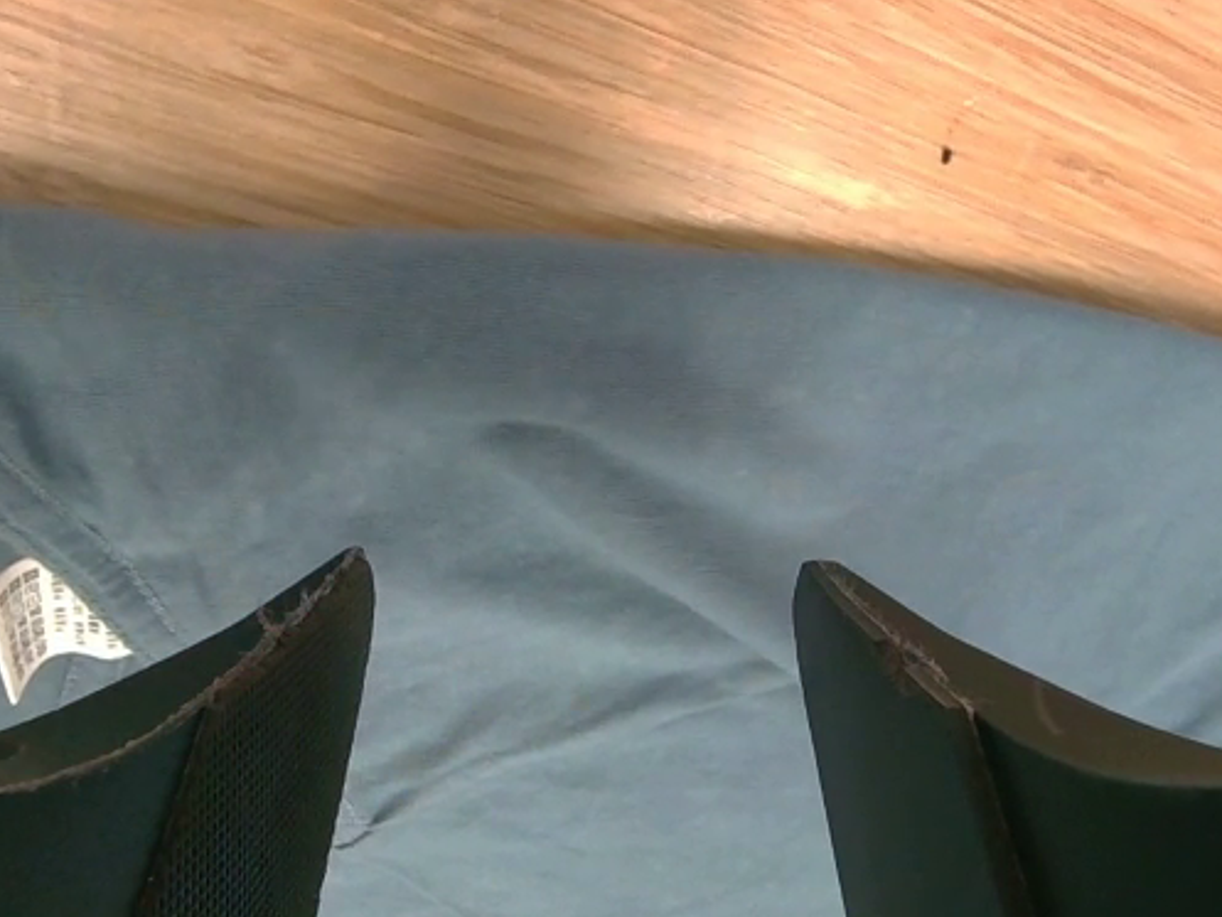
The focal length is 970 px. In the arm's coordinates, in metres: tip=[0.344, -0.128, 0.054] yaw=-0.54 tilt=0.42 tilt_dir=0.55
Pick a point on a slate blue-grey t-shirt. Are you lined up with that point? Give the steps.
Slate blue-grey t-shirt: pixel (586, 448)
Spot straight below the gripper: (548, 453)
Gap right in the image ~ 0.008 m
Gap up in the image ~ 0.001 m
Image right, in the arm's axes = (cos(yaw), sin(yaw)) = (cos(-0.54), sin(-0.54)) = (0.858, -0.514)
Image up, in the arm's axes = (-sin(yaw), cos(yaw)) = (0.514, 0.858)
Move = gap right * image right + gap up * image up = 0.008 * (0.858, -0.514) + 0.001 * (0.514, 0.858) = (0.007, -0.003) m
Target = tip + move = (0.344, -0.128) + (0.007, -0.003) = (0.351, -0.131) m
Length of the move = sqrt(0.007**2 + (-0.003)**2) = 0.008 m
Lined up (within 0.02 m)? 0.008 < 0.02, so yes
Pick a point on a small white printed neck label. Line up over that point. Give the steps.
Small white printed neck label: pixel (38, 620)
Spot straight below the gripper: (548, 453)
Gap right in the image ~ -0.098 m
Gap up in the image ~ -0.026 m
Image right, in the arm's axes = (cos(yaw), sin(yaw)) = (cos(-0.54), sin(-0.54)) = (0.858, -0.514)
Image up, in the arm's axes = (-sin(yaw), cos(yaw)) = (0.514, 0.858)
Move = gap right * image right + gap up * image up = -0.098 * (0.858, -0.514) + (-0.026) * (0.514, 0.858) = (-0.097, 0.028) m
Target = tip + move = (0.344, -0.128) + (-0.097, 0.028) = (0.247, -0.100) m
Length of the move = sqrt((-0.097)**2 + 0.028**2) = 0.101 m
Lined up already (within 0.02 m)? 0.101 >= 0.02, so no
